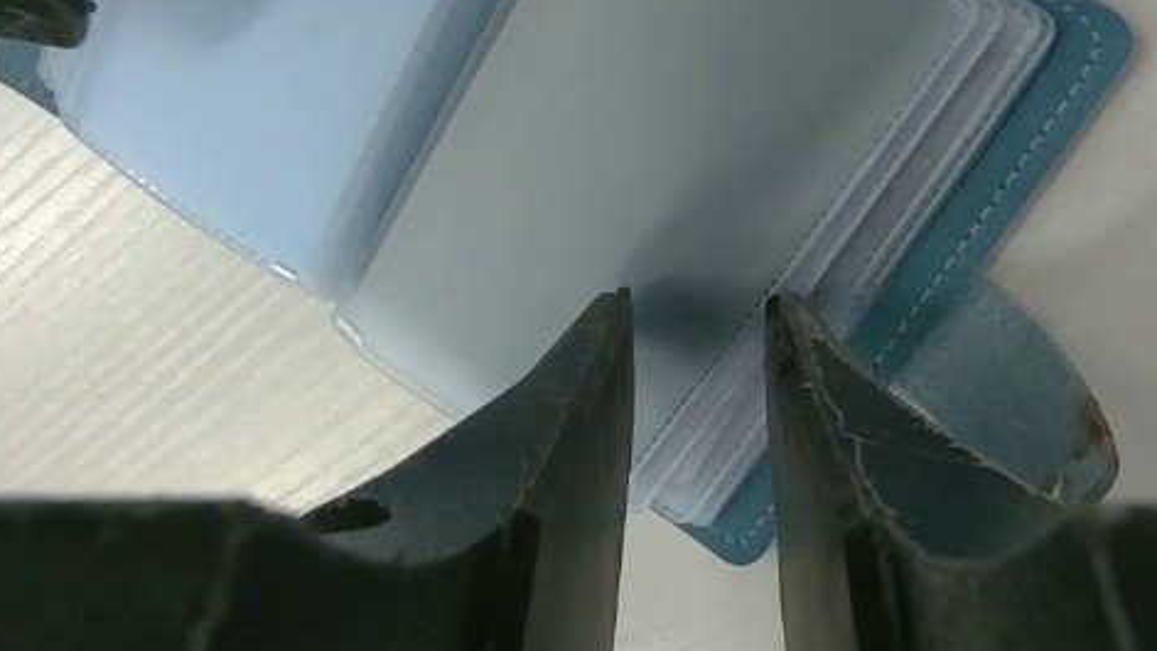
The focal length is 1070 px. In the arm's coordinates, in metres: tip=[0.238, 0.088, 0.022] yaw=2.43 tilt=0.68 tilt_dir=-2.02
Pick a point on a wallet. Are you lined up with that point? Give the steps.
Wallet: at (541, 42)
Spot straight below the gripper: (711, 288)
Offset right in the picture ~ -0.026 m
Offset up in the picture ~ 0.036 m
Picture right, in the arm's axes = (cos(yaw), sin(yaw)) = (cos(2.43), sin(2.43)) = (-0.757, 0.653)
Picture up, in the arm's axes = (-sin(yaw), cos(yaw)) = (-0.653, -0.757)
Move = offset right * picture right + offset up * picture up = -0.026 * (-0.757, 0.653) + 0.036 * (-0.653, -0.757) = (-0.004, -0.044) m
Goal = tip + move = (0.238, 0.088) + (-0.004, -0.044) = (0.234, 0.044) m
Distance to move = sqrt((-0.004)**2 + (-0.044)**2) = 0.044 m
Lined up (within 0.02 m)? 0.044 >= 0.02, so no
